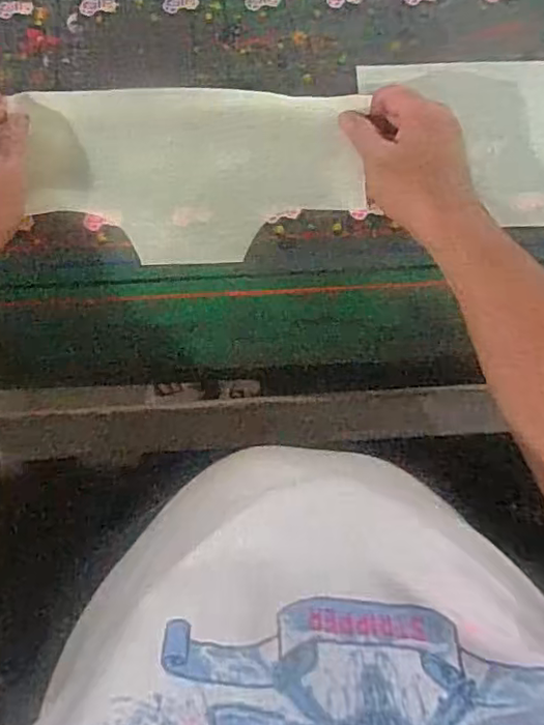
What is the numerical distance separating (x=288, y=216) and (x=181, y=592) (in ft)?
1.00

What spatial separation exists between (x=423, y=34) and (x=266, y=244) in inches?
9.91

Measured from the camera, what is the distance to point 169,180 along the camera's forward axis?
514 mm

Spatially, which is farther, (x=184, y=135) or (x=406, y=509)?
(x=184, y=135)

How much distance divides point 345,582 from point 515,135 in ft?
1.38

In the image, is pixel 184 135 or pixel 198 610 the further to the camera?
pixel 184 135

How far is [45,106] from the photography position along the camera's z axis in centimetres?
47.0

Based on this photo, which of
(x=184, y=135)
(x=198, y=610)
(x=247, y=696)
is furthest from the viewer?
(x=184, y=135)

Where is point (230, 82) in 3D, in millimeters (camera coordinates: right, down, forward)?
(-37, -252, 515)

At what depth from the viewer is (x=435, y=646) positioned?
13.31 inches

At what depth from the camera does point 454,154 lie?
470mm

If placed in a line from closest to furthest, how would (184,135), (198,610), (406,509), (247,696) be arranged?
(247,696) → (198,610) → (406,509) → (184,135)

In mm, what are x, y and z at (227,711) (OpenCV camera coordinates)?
(-23, 141, 304)

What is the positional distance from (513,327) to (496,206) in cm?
16.7

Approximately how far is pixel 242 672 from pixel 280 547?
67mm

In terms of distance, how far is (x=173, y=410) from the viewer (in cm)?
53.0

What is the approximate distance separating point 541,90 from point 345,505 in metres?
0.42

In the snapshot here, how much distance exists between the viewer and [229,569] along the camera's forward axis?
363 mm

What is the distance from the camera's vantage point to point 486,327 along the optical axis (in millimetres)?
455

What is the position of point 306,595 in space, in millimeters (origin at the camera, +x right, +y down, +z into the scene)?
(13, 109, 350)

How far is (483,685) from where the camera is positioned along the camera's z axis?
330mm

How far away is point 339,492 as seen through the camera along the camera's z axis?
0.42 meters

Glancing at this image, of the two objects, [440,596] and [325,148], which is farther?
[325,148]
